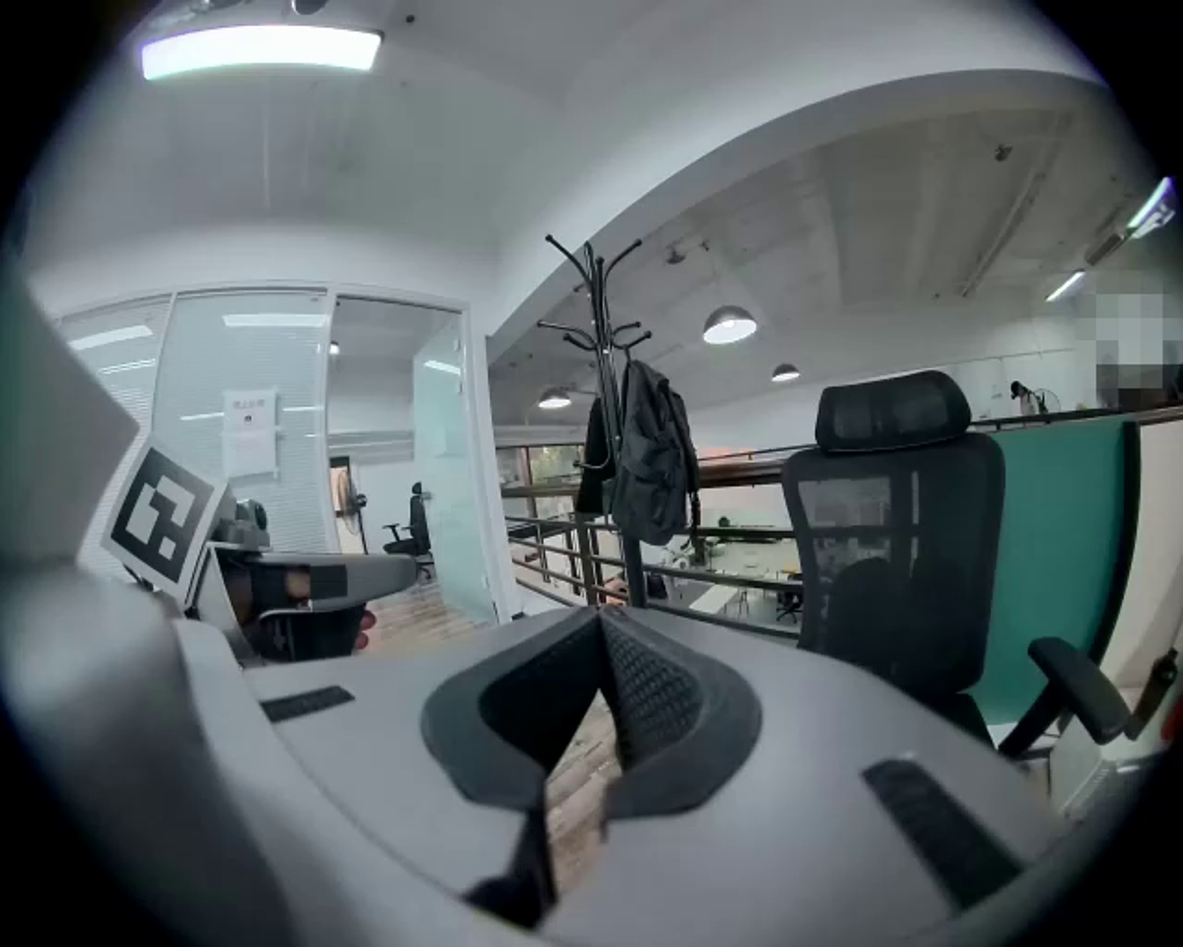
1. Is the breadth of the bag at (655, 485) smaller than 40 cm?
Yes
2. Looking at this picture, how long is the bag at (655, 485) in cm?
39.1
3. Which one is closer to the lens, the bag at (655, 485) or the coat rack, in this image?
bag
